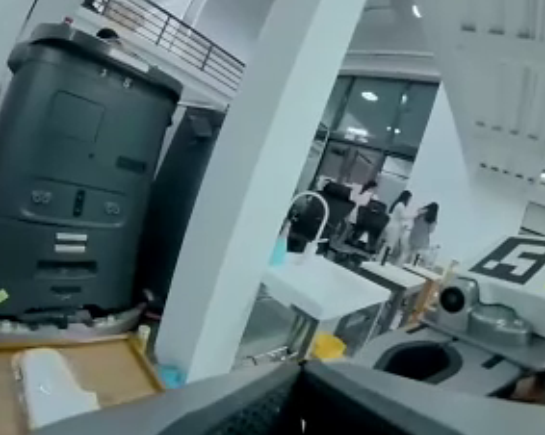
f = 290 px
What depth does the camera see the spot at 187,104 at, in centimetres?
Close to 135.2 centimetres.
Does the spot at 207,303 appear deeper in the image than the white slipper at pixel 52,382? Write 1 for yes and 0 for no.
1
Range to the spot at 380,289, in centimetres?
Its depth is about 137.6 centimetres.
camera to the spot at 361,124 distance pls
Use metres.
6.590 metres.
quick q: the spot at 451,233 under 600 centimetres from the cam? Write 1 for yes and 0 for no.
1
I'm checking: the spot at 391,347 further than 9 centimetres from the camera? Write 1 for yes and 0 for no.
1
